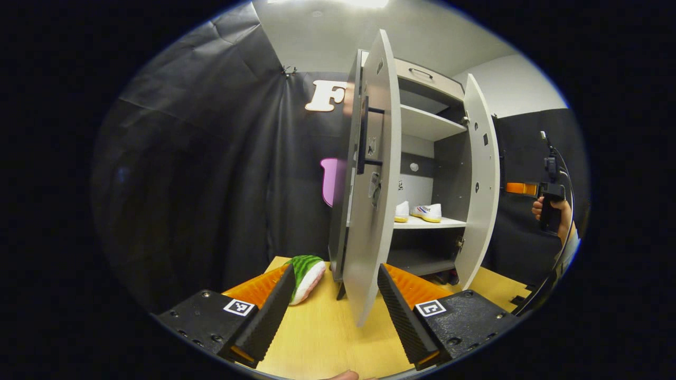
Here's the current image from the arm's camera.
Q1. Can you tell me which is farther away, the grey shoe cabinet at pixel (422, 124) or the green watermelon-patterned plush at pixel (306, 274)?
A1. I'd go with the grey shoe cabinet.

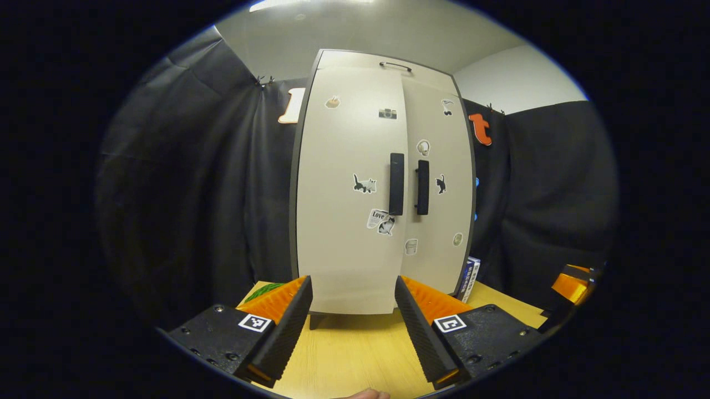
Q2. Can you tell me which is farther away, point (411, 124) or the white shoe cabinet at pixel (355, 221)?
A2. I'd go with point (411, 124).

